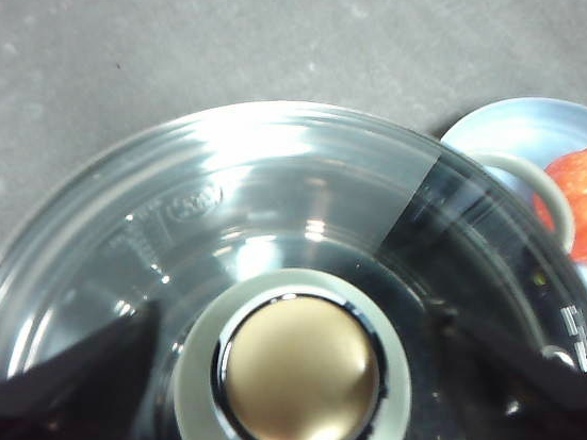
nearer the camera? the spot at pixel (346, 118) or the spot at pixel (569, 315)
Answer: spot at pixel (569, 315)
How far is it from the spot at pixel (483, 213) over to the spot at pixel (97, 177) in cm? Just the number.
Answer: 16.6
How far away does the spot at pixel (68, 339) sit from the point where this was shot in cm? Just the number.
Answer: 20.3
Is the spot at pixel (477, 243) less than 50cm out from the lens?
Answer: yes
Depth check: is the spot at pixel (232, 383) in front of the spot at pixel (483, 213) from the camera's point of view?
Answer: yes
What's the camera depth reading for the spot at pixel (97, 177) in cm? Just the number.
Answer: 20.4
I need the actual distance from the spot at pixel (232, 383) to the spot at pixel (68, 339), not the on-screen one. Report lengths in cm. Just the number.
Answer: 11.0
